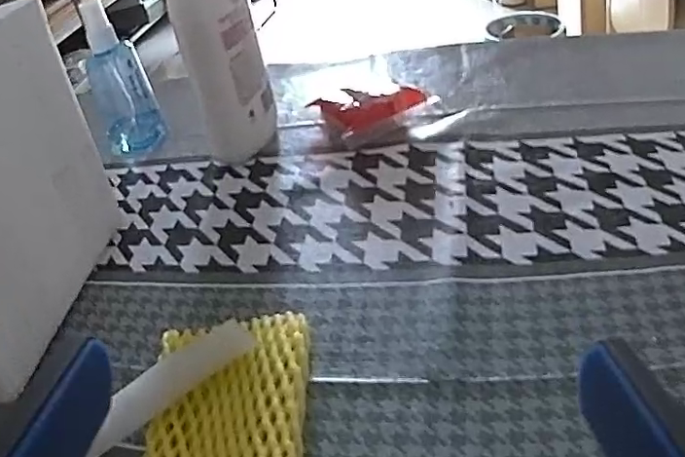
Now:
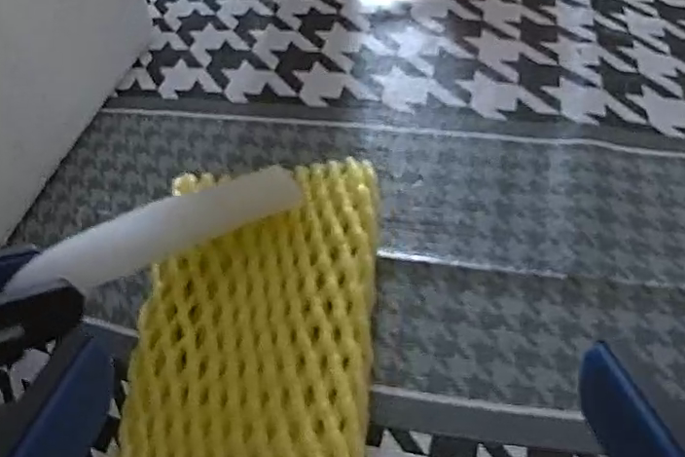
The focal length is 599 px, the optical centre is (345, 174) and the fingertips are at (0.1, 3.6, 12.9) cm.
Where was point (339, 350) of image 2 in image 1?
[280, 446]
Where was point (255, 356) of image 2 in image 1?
[225, 452]
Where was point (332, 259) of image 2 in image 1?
[275, 386]
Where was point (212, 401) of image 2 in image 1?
out of view
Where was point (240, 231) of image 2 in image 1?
[215, 373]
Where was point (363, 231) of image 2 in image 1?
[297, 365]
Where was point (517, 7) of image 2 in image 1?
[403, 170]
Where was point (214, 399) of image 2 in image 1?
out of view
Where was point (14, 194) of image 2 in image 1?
[26, 353]
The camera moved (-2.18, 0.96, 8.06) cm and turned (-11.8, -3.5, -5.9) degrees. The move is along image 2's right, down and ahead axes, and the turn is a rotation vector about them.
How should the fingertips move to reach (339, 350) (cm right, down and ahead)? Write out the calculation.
Match in image 1: (280, 446)
Lens distortion: too large to triangulate
Estimated depth: about 15.0 cm
Right of the camera = (x - centre x) * depth / focal length = (339 - 345) * 15.0 / 599 = -0.2 cm
Down from the camera = (y - centre y) * depth / focal length = (350 - 174) * 15.0 / 599 = 4.4 cm
Offset = (right, down, depth) - fingertips = (-0.2, 4.4, 15.0) - (0.1, 3.6, 12.9) = (-0.3, 0.8, 2.1) cm
Between the fingers? no
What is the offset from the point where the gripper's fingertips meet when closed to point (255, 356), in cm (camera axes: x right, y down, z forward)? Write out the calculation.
Match in image 1: (225, 452)
Lens distortion: too large to triangulate
Estimated depth: about 15.1 cm
Right of the camera: about -2.4 cm
Down from the camera: about 4.8 cm
Offset = (right, down, depth) - fingertips = (-2.4, 4.8, 15.1) - (0.1, 3.6, 12.9) = (-2.5, 1.2, 2.2) cm
Between the fingers? no
